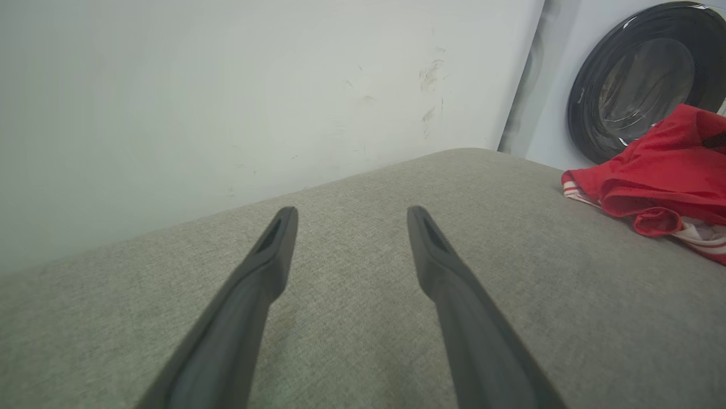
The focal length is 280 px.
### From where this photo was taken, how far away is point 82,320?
Maybe 13.3 cm.

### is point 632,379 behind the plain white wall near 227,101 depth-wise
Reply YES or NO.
NO

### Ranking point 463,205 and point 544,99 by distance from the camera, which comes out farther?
Point 544,99 is further away.

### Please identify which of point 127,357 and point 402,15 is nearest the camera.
Point 127,357 sits closer.

